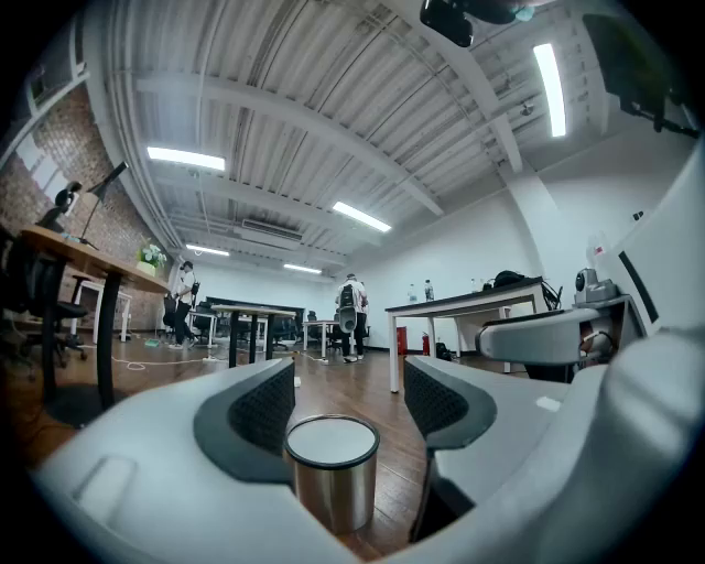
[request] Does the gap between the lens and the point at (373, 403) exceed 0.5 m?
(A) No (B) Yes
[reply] (B)
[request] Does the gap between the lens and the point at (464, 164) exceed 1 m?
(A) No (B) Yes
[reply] (B)
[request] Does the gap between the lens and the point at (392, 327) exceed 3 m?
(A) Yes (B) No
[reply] (B)
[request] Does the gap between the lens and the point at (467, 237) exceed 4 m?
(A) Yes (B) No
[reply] (B)
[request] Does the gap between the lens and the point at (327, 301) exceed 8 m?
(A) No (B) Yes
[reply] (A)
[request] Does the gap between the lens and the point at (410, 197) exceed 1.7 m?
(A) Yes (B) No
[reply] (A)
